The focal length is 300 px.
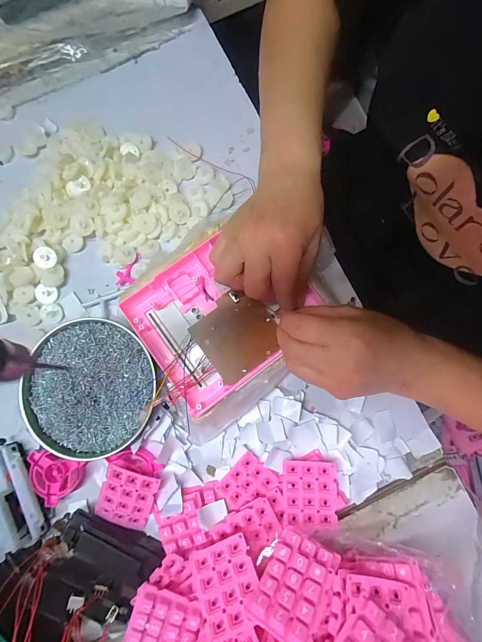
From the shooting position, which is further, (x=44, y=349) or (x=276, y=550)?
(x=44, y=349)

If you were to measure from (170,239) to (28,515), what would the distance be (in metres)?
0.309

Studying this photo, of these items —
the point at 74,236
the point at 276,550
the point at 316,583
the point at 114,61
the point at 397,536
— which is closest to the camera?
the point at 316,583

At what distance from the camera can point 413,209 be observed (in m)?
0.259

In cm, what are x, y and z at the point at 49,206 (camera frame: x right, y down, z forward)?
(-21.2, -12.6, 33.7)

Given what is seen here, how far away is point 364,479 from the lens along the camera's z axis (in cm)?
30.4

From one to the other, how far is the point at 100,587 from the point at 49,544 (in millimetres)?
65

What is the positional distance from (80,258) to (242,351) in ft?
0.714

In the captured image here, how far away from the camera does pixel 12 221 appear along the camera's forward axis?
1.138ft

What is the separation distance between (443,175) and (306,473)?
10.71 inches

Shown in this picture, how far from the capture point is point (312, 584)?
0.772 feet

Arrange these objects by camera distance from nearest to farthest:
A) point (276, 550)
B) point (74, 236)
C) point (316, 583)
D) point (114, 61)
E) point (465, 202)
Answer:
point (465, 202)
point (316, 583)
point (276, 550)
point (74, 236)
point (114, 61)

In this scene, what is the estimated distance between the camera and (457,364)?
0.797 ft

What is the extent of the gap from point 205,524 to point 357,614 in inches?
5.38

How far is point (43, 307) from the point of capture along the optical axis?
1.102 ft

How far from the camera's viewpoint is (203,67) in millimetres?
377

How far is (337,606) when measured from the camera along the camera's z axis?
0.763ft

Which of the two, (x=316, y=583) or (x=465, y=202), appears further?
(x=316, y=583)

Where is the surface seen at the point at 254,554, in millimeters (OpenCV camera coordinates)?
(12, 212, 276)

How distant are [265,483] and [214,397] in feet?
0.342

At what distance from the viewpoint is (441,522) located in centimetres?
29.2

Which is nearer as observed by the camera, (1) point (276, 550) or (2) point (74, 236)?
(1) point (276, 550)

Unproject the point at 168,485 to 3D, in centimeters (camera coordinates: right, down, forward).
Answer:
(-7.2, 16.3, 30.2)
